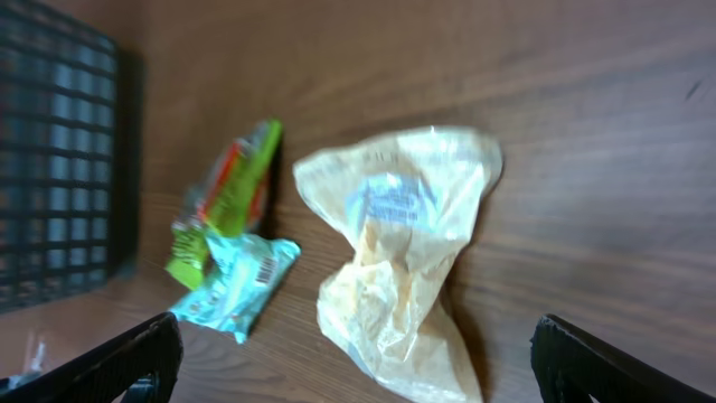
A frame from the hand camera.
The teal packet — how far ahead of the fingertips along the approach axis? Answer in a sentence. Answer: Depth-wise, along the approach, the teal packet lies in front of the fingers by 0.19 m.
To grab the teal packet, do I steer left or right? Answer in a sentence. Answer: To bring the tool in line with the teal packet, nudge it left.
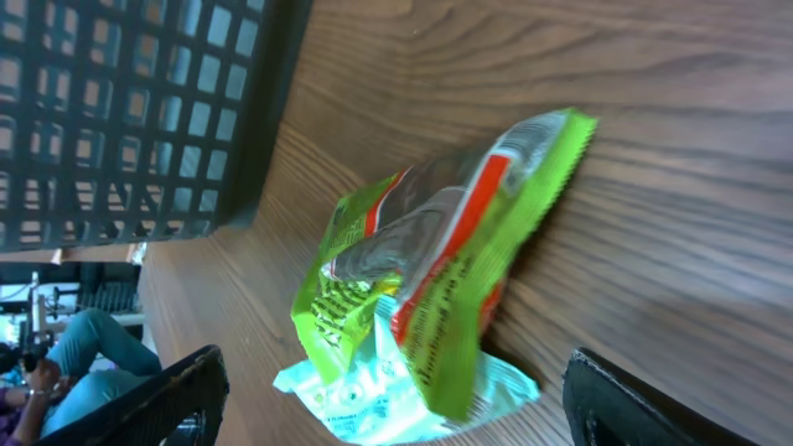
The packet at pixel (428, 231) — how far ahead of the fingertips along the approach axis? Answer in a sentence. Answer: Depth-wise, along the approach, the packet at pixel (428, 231) lies in front of the fingers by 0.06 m.
To grab the packet at pixel (428, 231), do I steer left or right? Answer in a sentence. Answer: To bring the tool in line with the packet at pixel (428, 231), nudge it right.
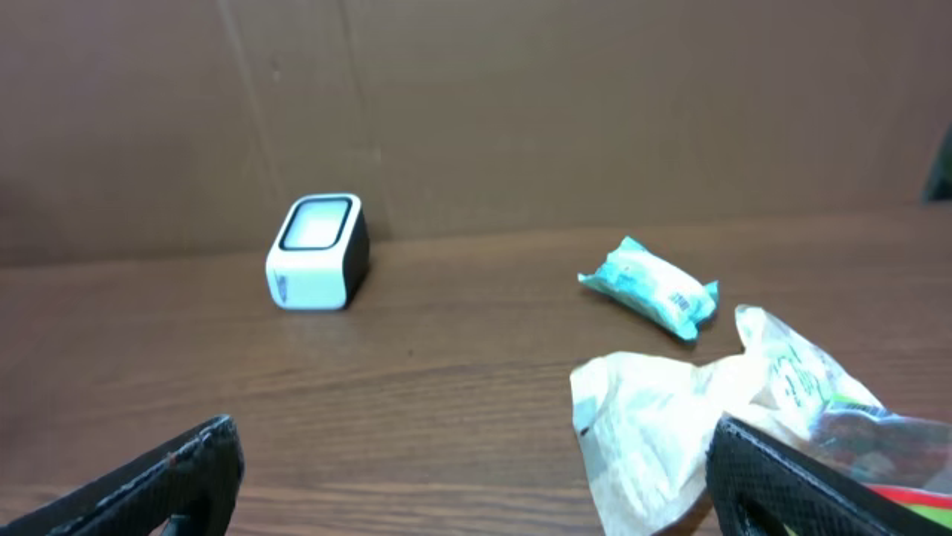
The small blue crinkly packet — how far ahead of the fingertips along the approach axis? Answer in a sentence. Answer: Depth-wise, along the approach, the small blue crinkly packet lies in front of the fingers by 0.33 m.
To grab the small blue crinkly packet, do I steer left or right? Answer in a sentence. Answer: To bring the tool in line with the small blue crinkly packet, nudge it right.
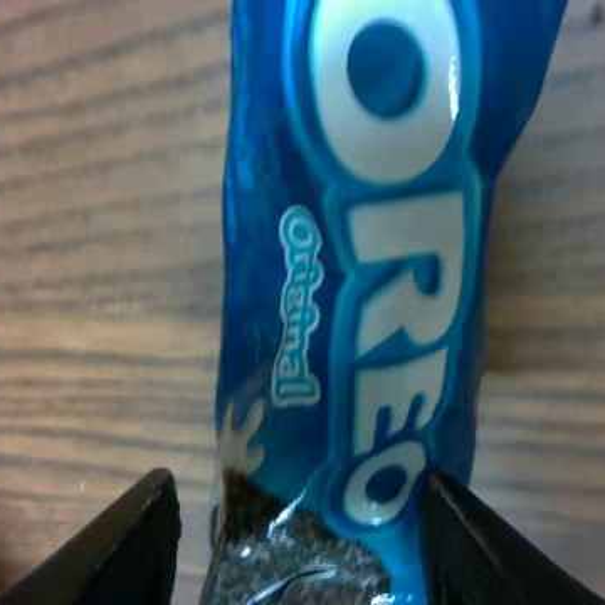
To grab the blue packet, do I steer left or right? Answer in a sentence. Answer: To bring the tool in line with the blue packet, nudge it right.
